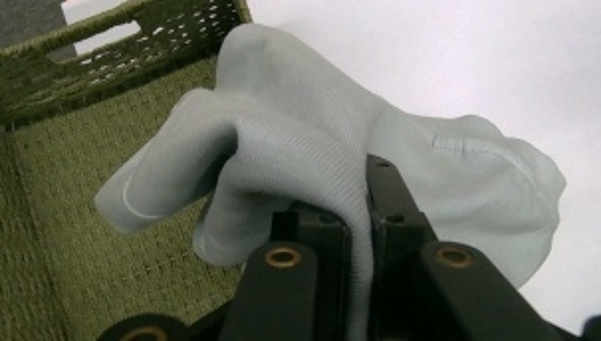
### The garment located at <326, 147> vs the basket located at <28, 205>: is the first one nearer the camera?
yep

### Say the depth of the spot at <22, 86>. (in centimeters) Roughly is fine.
It's about 36 cm away.

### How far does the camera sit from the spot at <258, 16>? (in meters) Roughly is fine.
0.44 m, roughly.

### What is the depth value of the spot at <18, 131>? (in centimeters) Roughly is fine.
41 cm from the camera.

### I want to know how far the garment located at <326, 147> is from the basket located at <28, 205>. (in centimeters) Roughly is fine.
Close to 41 cm.

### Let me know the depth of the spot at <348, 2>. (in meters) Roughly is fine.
Maybe 0.44 m.

